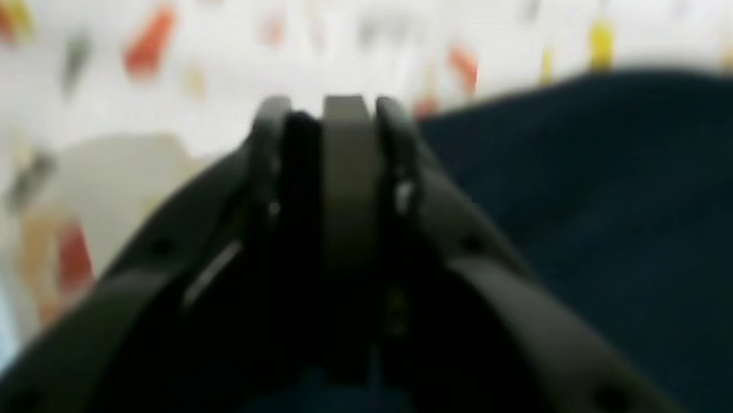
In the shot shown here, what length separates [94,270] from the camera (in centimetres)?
16.3

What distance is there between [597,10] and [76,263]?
0.16 metres

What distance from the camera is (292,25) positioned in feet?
0.57

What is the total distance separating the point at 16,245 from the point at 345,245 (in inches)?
3.97

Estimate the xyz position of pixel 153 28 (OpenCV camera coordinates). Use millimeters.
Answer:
(-53, -44, 162)

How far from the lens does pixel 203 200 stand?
0.10m

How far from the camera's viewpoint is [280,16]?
17.3 centimetres

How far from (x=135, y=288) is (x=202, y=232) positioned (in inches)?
0.53

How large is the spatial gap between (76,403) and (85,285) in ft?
0.36

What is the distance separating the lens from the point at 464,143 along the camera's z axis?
18.9cm

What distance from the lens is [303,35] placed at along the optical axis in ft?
0.57

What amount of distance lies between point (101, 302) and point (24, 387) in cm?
1.4

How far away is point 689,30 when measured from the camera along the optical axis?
0.717 feet

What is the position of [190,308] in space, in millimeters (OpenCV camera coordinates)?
(-21, 12, 79)

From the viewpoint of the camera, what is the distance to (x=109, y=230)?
0.16 m

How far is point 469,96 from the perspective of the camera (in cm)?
19.3

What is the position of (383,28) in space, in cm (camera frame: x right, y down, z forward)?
(0.4, -4.8, 18.2)

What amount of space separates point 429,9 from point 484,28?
18mm
